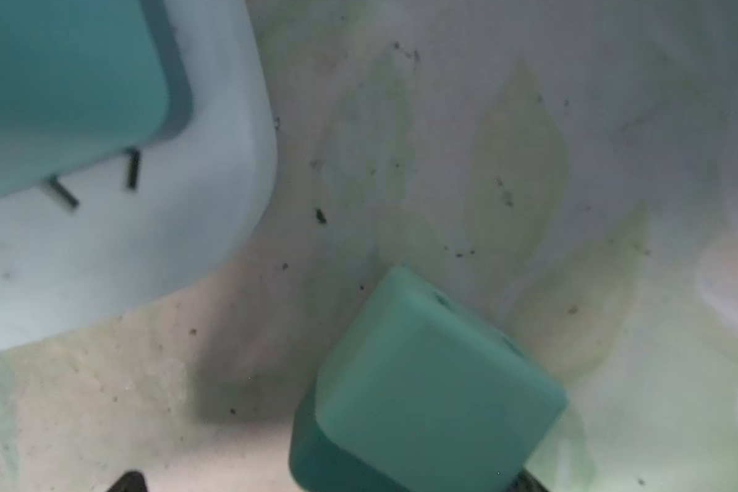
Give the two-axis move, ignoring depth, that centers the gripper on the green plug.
right by 0.022 metres, then up by 0.025 metres
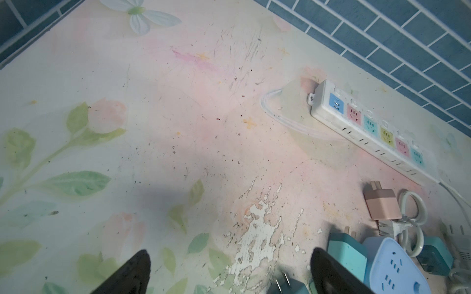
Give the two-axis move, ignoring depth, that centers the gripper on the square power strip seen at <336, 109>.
right by 0.195 metres, then up by 0.025 metres
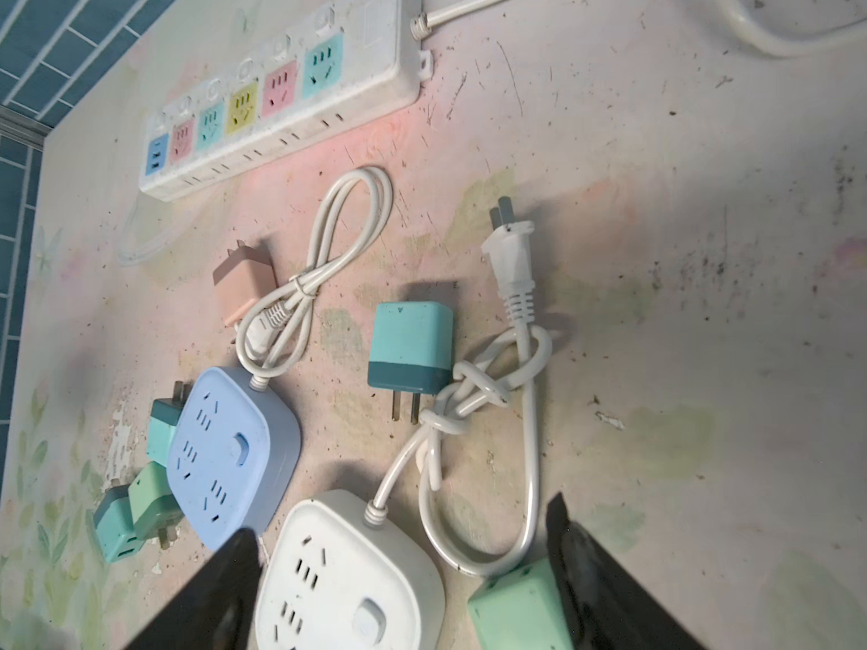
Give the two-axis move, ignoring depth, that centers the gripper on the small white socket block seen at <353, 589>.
left by 0.024 metres, then down by 0.115 metres
